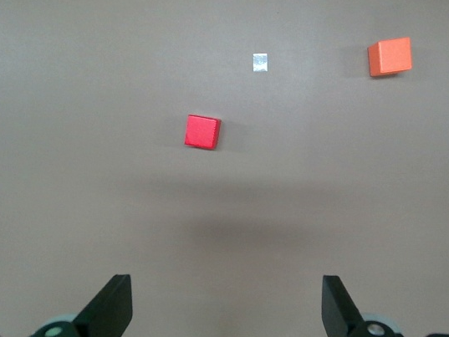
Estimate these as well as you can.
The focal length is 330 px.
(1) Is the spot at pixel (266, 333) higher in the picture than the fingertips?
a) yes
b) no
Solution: b
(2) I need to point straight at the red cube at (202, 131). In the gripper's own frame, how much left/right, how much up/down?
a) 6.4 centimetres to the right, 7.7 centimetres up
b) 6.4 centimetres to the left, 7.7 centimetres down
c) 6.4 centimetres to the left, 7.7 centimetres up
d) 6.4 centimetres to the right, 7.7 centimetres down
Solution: c
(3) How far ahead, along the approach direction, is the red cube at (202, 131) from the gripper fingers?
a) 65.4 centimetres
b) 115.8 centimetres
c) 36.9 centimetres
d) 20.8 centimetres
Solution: c
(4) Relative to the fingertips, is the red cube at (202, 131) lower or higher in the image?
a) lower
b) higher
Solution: b
